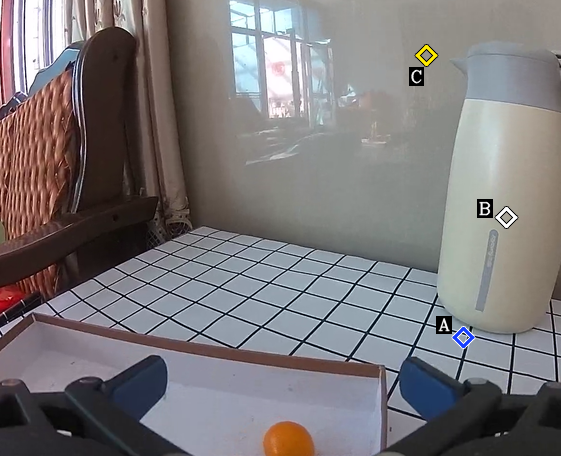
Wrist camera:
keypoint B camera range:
267 millimetres.
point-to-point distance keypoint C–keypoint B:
241 millimetres.
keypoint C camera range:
390 millimetres.
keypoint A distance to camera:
301 millimetres.
